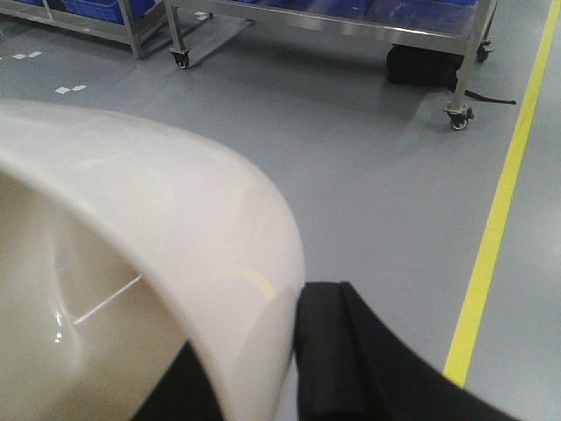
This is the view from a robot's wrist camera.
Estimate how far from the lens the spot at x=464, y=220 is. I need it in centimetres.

143.3 centimetres

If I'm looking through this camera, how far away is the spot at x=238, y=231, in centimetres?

11.0 centimetres

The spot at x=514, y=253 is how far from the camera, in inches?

52.5 inches

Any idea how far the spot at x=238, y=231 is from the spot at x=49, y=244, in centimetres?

10.1 centimetres

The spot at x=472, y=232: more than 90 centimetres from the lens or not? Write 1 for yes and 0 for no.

1

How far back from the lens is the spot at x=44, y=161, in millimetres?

89 millimetres

